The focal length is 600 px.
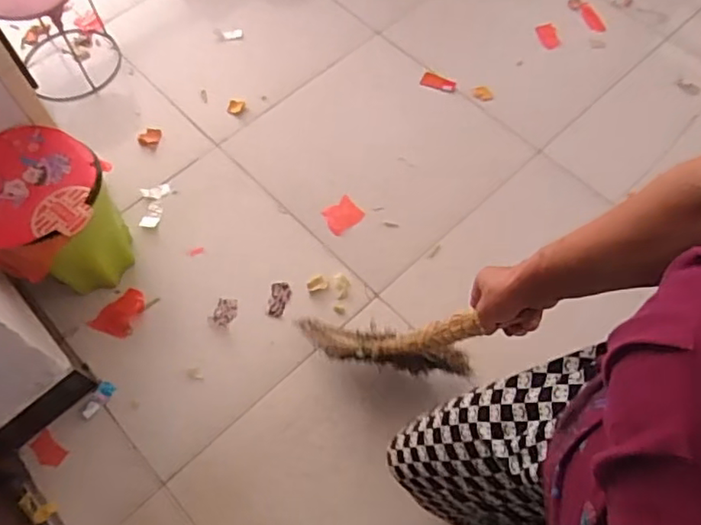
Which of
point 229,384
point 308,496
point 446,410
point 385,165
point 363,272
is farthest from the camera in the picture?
point 385,165

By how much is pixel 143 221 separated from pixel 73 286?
253 mm

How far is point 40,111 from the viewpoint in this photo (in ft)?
4.213

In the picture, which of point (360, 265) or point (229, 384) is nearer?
point (229, 384)

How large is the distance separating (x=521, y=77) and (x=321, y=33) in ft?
2.130

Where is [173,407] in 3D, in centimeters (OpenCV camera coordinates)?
(-38.7, 31.7, 131.9)

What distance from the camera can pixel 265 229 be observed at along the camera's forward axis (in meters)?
1.563

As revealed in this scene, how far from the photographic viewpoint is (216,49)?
1911 mm

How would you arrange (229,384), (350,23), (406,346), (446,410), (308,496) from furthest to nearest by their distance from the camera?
(350,23)
(229,384)
(308,496)
(406,346)
(446,410)

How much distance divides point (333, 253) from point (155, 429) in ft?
1.923

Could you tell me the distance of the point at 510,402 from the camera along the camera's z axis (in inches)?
24.14

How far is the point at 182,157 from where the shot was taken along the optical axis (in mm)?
1681

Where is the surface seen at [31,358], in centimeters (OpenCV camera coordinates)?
(-62.2, 18.7, 117.5)

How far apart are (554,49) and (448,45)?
0.331m

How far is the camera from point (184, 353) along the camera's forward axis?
138.1cm

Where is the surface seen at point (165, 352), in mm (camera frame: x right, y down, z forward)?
(-424, 207, 1380)

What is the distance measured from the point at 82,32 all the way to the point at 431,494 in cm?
178.8

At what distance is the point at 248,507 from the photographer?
120.9cm

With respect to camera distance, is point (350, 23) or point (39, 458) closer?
point (39, 458)

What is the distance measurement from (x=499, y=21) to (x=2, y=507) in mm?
1894

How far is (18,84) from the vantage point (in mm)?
1220

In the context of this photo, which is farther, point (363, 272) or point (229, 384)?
point (363, 272)

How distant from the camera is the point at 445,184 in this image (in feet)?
5.433
